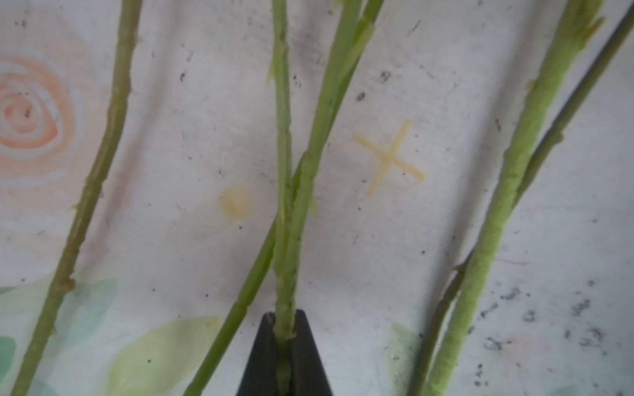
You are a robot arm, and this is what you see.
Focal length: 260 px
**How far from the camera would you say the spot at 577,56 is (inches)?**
4.6 inches or so.

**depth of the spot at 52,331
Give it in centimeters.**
The depth is 9.6 centimeters.

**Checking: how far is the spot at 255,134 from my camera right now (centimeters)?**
Depth: 9.7 centimeters.

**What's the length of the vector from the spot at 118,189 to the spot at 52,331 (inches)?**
Just about 2.4 inches.

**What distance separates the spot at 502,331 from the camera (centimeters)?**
Estimated at 13.3 centimeters.

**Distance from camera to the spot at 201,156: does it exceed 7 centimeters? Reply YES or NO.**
YES.

